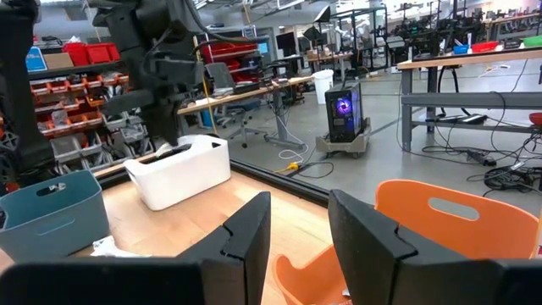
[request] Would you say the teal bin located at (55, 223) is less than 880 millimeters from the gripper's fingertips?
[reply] Yep.
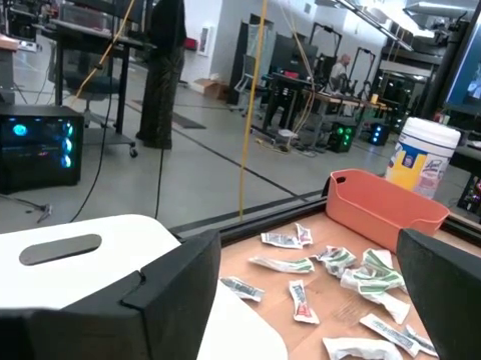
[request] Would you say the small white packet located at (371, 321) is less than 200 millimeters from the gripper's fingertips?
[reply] Nope.
